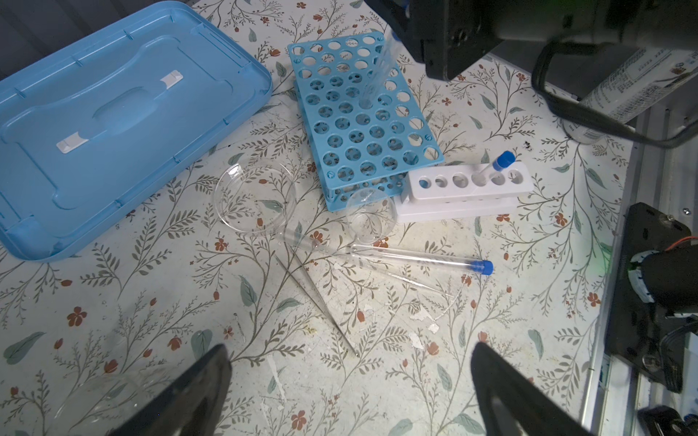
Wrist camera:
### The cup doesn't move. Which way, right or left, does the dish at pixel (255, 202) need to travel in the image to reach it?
right

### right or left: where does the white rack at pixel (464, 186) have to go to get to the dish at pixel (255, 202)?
left

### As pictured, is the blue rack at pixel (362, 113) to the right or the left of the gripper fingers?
right

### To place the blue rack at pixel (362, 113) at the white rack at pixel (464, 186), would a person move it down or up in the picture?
down

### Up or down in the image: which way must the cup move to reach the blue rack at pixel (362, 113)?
up

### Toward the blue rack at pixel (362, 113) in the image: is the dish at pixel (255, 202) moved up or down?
up

